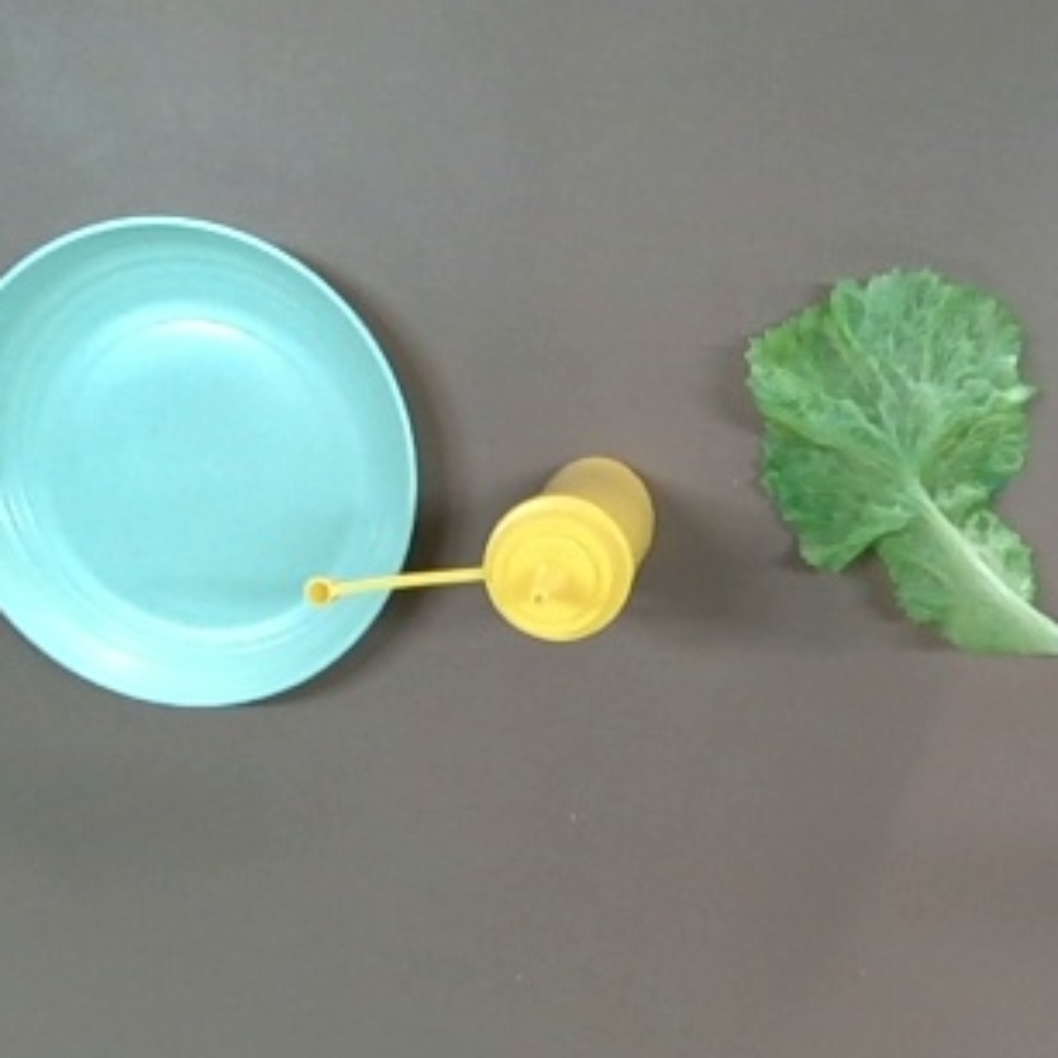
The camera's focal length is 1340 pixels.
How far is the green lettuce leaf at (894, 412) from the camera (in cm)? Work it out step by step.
Real size ≈ 14.2 cm
Edges: (872, 276), (928, 623)
Size in the image = sqrt((928 - 872)^2 + (623 - 276)^2) = 351 px
Depth = focal length * real size / size in the image = 1340 * 14.2 / 351 = 54.2 cm
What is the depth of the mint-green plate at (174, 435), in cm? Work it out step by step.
Real size ≈ 19.8 cm
Edges: (177, 218), (177, 704)
Size in the image = 704 - 218 = 486 px
Depth = focal length * real size / size in the image = 1340 * 19.8 / 486 = 54.6 cm
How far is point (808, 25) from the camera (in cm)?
51.9
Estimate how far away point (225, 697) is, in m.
0.562
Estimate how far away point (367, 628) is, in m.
0.552
